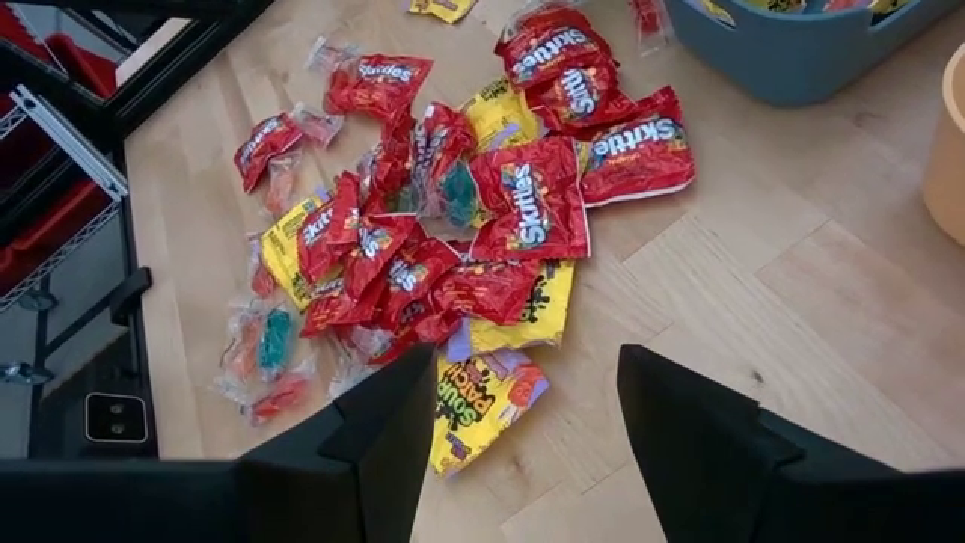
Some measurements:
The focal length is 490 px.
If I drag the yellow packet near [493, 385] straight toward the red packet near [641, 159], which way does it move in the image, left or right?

Right.

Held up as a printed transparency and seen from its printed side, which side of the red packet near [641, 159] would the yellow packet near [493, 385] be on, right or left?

Left.

